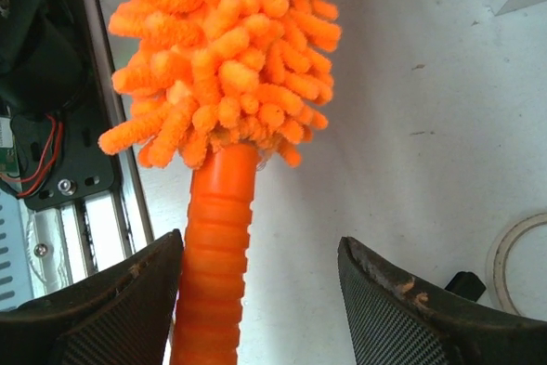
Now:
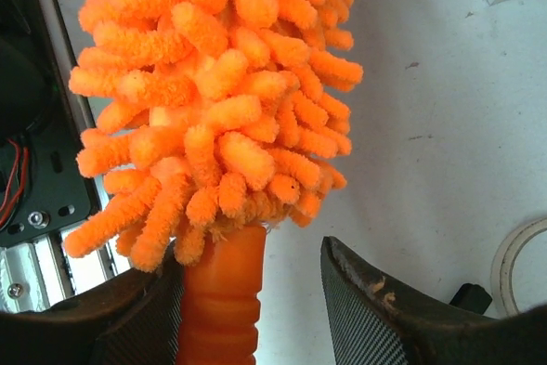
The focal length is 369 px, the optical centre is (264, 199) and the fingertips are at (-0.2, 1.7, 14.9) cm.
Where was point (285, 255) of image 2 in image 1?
[290, 236]
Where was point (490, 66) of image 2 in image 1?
[493, 71]
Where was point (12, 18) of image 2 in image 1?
[60, 7]
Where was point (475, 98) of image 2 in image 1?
[477, 100]
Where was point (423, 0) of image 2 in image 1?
[432, 9]
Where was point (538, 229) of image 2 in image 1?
[533, 223]
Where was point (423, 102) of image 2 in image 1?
[427, 101]
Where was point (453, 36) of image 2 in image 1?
[459, 42]
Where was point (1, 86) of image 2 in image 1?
[46, 65]
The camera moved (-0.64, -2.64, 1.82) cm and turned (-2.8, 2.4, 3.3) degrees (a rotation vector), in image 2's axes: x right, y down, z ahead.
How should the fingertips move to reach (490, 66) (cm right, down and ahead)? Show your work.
In image 1: (493, 71)
Lens distortion: small
Corrected for the turn = (493, 71) rotated by (2.8, -2.4, -3.3) degrees = (468, 41)
Disparity in y = 41 - 66 = -25 px
Pixels from centre = 41 - 199 = -158 px
Depth = (focal length × move down - pixels from centre × move ahead) / disparity = (369 × (-2.64) - (-158) × 1.82) / (-25) = (-974.16 - (-287.56)) / (-25) = -686.6 / (-25) = 27.5 cm
Right of the camera ≈ 17.1 cm
Down from the camera ≈ -10.0 cm
Offset = (right, down, depth) - fingertips = (17.1, -10.0, 27.5) - (-0.2, 1.7, 14.9) = (17.3, -11.7, 12.6) cm
Between the fingers? no
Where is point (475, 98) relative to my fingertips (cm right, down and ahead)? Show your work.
In image 1: (477, 100)
Lens distortion: small
Corrected for the turn = (477, 100) rotated by (2.8, -2.4, -3.3) degrees = (453, 71)
Disparity in y = 71 - 98 = -27 px
Pixels from centre = 71 - 199 = -128 px
Depth = (focal length × move down - pixels from centre × move ahead) / disparity = (369 × (-2.64) - (-128) × 1.82) / (-27) = (-974.16 - (-232.96)) / (-27) = -741.2 / (-27) = 27.5 cm
Right of the camera = (x - centre x) × depth / focal length = (475 - 264) × 27.5 / 369 = 15.7 cm
Down from the camera = (y - centre y) × depth / focal length = (98 - 199) × 27.5 / 369 = -7.5 cm
Offset = (right, down, depth) - fingertips = (15.7, -7.5, 27.5) - (-0.2, 1.7, 14.9) = (15.9, -9.2, 12.6) cm
Between the fingers? no
